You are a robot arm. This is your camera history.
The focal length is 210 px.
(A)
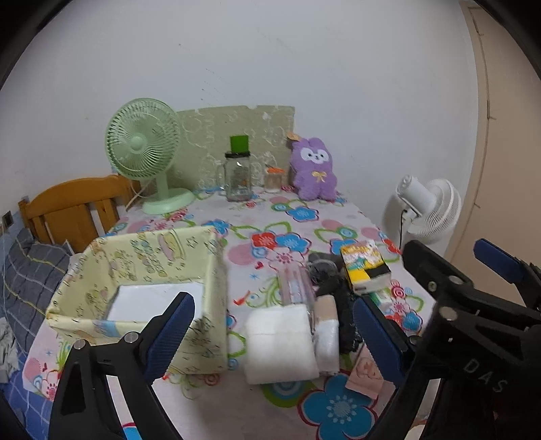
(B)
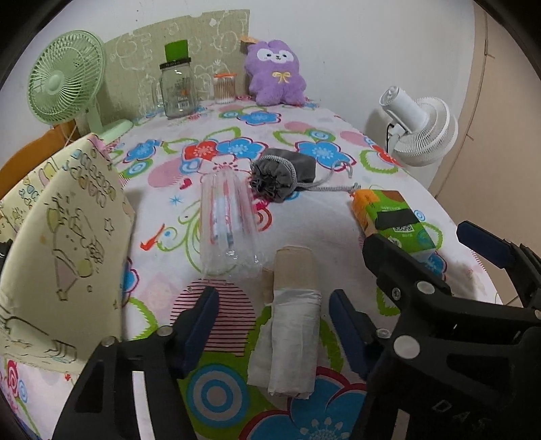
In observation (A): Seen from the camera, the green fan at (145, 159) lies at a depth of 40.7 cm.
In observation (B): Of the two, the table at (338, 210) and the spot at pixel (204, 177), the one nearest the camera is the table at (338, 210).
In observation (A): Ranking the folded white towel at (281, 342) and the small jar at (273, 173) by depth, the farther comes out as the small jar.
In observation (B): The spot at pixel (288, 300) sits 11.3 cm from the camera.
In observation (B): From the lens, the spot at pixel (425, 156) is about 47.4 cm away.
